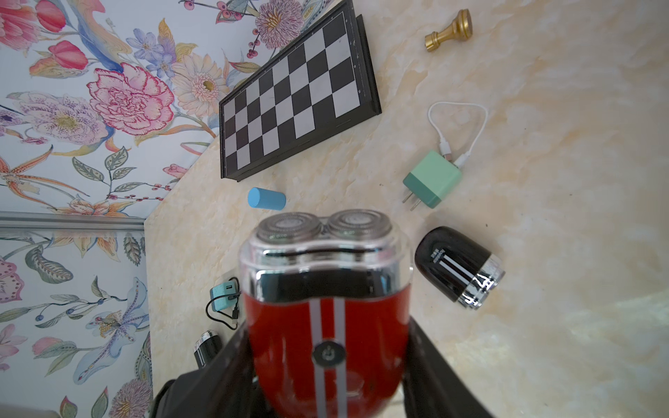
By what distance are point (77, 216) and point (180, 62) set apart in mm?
540

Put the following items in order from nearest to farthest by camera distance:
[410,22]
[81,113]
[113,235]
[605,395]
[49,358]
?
[605,395]
[410,22]
[81,113]
[49,358]
[113,235]

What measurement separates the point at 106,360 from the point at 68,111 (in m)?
0.545

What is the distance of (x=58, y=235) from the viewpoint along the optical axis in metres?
0.612

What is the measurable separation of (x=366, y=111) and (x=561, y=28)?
7.89 inches

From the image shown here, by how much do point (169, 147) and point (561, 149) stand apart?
27.43 inches

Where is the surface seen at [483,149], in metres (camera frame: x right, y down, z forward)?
(0.168, -0.051, 0.250)

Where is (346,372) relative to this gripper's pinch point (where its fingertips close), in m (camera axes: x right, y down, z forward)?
(0.005, -0.003, -0.026)

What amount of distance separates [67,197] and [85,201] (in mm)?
35

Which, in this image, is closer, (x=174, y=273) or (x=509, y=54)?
(x=509, y=54)

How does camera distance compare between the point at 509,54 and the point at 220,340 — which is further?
the point at 220,340

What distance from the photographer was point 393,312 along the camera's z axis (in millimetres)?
69

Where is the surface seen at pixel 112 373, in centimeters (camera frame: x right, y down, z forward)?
(-52.6, 39.8, 57.5)

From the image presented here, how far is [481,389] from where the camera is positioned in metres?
0.226

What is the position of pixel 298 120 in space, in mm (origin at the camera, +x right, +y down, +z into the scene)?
(-43, -114, 359)

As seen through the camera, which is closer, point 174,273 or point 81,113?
point 81,113

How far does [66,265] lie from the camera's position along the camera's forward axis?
1.966 feet

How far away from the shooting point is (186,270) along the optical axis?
56.7cm

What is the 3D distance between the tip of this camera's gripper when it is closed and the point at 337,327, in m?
0.034

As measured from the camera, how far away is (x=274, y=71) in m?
0.406

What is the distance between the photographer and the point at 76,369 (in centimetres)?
53.6

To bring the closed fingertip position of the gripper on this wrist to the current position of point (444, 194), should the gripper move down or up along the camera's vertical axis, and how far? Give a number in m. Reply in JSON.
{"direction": "up", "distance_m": 0.057}

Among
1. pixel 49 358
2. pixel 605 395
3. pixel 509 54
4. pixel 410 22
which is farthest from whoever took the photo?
pixel 49 358

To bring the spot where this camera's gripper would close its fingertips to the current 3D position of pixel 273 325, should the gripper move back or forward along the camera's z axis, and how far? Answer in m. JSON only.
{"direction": "back", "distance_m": 0.028}

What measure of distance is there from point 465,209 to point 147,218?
0.867 m

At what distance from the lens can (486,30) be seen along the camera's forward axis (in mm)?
262

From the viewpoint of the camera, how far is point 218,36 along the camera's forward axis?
41.0 centimetres
